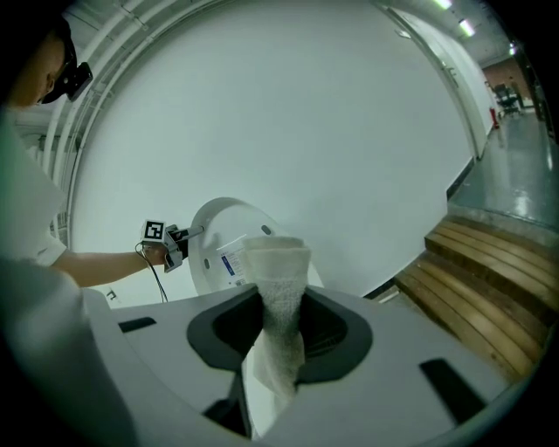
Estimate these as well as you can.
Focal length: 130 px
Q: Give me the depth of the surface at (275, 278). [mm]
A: Around 87 millimeters
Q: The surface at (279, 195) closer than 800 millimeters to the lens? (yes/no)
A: Yes
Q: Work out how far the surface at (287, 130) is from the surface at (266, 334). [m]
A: Around 0.647 meters
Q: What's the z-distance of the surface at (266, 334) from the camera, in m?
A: Around 0.092 meters
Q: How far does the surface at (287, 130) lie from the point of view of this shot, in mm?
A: Around 508 millimeters
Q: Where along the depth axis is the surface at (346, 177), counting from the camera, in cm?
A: Around 55.2 centimeters
